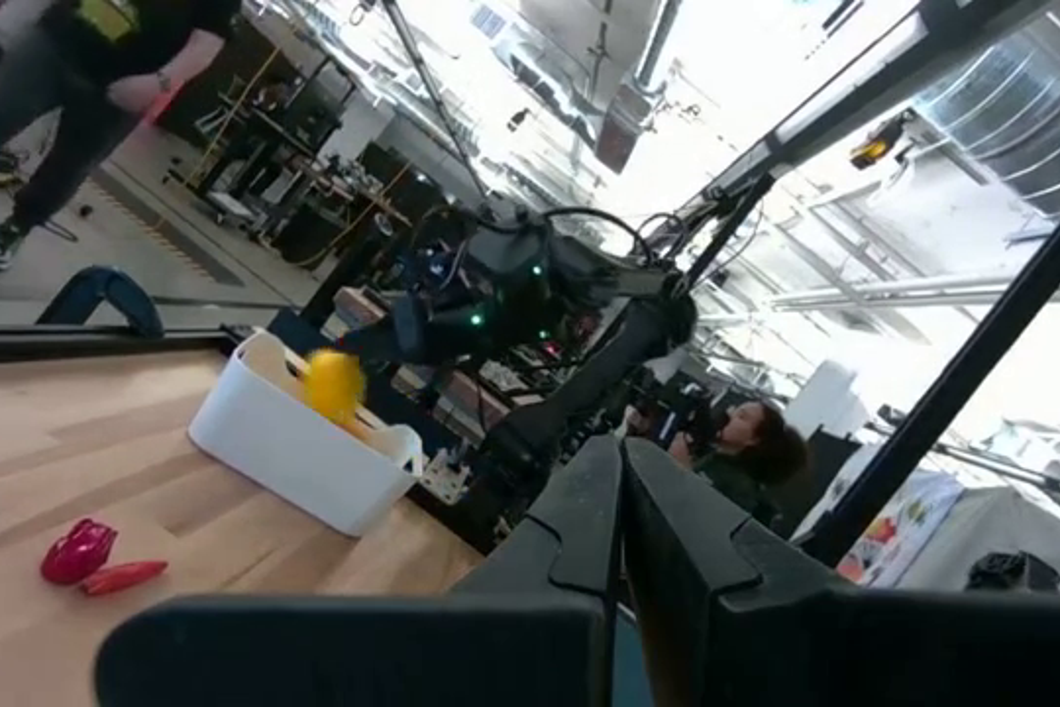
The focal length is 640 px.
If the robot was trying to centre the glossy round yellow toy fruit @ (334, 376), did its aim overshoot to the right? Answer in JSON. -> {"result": "yes"}
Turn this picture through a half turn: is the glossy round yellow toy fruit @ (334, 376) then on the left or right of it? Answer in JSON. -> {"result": "right"}
